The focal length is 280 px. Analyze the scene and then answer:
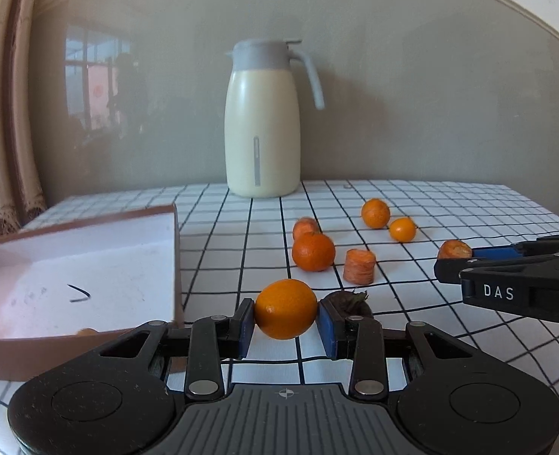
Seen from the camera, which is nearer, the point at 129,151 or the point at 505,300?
the point at 505,300

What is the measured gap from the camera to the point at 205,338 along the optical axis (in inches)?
3.39

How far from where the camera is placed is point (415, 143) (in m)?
0.57

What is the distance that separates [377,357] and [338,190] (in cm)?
46.4

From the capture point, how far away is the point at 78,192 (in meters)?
0.58

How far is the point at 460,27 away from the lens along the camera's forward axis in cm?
45.0

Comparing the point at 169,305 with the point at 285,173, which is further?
the point at 285,173

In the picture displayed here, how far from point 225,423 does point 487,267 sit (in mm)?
141

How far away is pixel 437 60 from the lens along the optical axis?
0.49 meters

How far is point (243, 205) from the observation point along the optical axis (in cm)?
45.6

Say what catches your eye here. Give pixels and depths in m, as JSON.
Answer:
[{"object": "worktop", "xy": [457, 317], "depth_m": 0.204}, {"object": "box", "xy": [79, 271], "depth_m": 0.271}, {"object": "cream jug", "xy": [263, 128], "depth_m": 0.431}]

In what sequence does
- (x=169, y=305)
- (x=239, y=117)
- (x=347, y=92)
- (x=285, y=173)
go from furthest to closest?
(x=347, y=92) > (x=285, y=173) > (x=239, y=117) > (x=169, y=305)

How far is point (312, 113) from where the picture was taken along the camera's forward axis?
54.6cm

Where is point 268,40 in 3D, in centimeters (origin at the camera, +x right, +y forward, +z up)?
(-1.9, 38.6, 30.2)

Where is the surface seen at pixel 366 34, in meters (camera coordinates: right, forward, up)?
(0.180, 0.477, 0.410)

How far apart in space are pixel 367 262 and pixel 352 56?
0.47 m

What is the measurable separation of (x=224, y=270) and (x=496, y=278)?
0.24 meters

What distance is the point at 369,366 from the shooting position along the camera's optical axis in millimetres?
69
